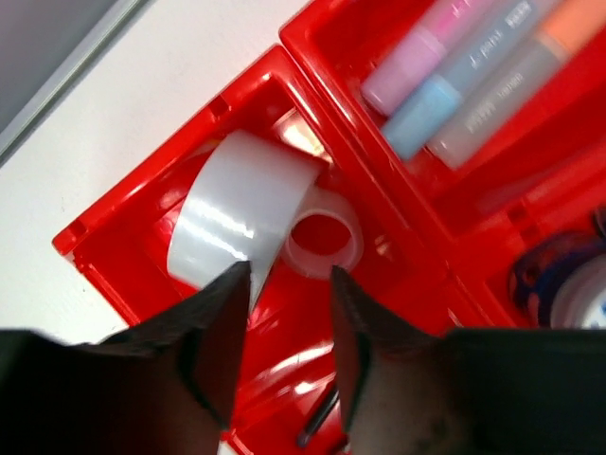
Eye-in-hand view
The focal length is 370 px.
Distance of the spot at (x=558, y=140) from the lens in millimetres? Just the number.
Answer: 173
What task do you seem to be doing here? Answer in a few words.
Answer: Picking up or placing a roll
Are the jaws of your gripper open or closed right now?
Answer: The gripper's jaws are open, with a gap between them.
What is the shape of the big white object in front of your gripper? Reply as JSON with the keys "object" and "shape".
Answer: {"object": "big white object", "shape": "cylinder"}
